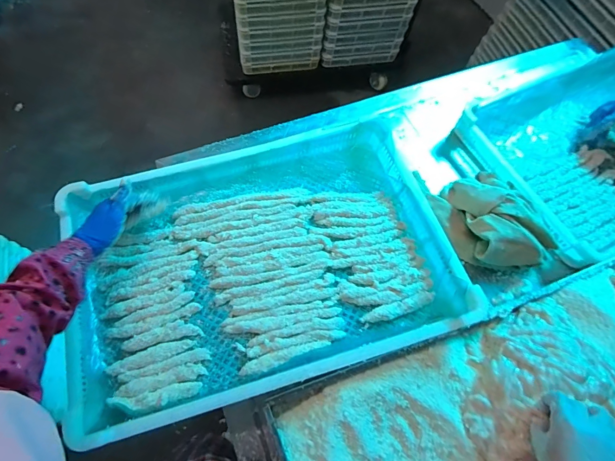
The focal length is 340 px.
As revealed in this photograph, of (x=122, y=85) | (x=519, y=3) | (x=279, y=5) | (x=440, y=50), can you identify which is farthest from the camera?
(x=440, y=50)

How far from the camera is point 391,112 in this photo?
2.686 ft

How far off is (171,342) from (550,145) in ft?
2.839

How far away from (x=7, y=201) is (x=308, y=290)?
1788 millimetres

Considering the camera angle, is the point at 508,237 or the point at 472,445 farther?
the point at 508,237

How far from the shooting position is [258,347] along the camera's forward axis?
0.493m

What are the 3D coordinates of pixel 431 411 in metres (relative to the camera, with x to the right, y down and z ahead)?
(0.171, 0.255, 0.496)

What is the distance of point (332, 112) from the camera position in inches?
31.86

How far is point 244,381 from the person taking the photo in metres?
0.458

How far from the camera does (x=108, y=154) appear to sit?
71.71 inches

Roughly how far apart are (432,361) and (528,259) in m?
0.266

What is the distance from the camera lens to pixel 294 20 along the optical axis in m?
1.523

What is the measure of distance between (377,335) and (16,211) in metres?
1.841

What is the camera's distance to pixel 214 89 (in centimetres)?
190.3

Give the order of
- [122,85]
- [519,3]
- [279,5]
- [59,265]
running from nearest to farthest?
[59,265]
[279,5]
[519,3]
[122,85]

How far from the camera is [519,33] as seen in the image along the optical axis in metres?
1.670

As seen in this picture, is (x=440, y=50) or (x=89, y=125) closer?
(x=89, y=125)

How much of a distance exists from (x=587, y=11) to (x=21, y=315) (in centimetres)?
200.1

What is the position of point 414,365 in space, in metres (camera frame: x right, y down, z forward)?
(0.154, 0.199, 0.516)

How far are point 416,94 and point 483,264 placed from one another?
0.457m

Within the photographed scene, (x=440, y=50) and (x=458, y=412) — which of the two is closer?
(x=458, y=412)

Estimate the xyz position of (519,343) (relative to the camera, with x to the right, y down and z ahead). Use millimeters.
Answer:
(303, 164, 522)

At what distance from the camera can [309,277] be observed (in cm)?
54.5
